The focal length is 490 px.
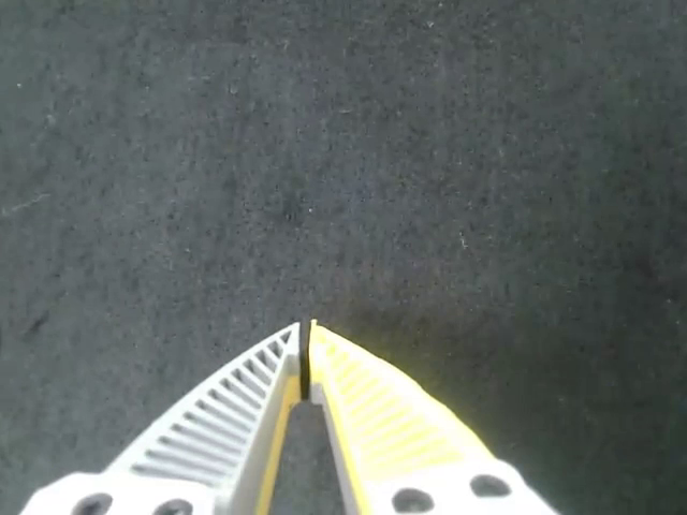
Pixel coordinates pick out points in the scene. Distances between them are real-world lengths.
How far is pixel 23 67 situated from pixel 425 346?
166 millimetres

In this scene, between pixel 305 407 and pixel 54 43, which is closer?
pixel 305 407

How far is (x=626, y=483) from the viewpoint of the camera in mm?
130

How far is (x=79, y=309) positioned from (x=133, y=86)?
2.98 inches

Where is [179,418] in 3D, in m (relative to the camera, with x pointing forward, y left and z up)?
(0.090, 0.028, -0.031)

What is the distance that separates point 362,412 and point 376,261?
0.061 metres

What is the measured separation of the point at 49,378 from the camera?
0.148m

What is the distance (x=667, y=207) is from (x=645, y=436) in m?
0.065

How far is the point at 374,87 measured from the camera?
15.7 centimetres

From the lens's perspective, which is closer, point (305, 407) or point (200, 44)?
point (305, 407)

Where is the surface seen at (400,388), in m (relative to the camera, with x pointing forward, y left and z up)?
(0.098, -0.014, -0.028)

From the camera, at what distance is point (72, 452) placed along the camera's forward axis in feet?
0.470

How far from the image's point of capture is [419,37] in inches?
6.27

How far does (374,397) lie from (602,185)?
99 millimetres

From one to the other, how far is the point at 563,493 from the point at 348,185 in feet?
0.343

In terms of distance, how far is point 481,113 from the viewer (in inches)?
6.01

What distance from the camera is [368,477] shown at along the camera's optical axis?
77mm

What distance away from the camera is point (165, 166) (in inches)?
6.25

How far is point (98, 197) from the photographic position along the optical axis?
15.9 cm

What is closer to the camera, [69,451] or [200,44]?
[69,451]

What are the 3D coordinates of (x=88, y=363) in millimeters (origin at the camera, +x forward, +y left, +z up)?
(148, 74, -34)
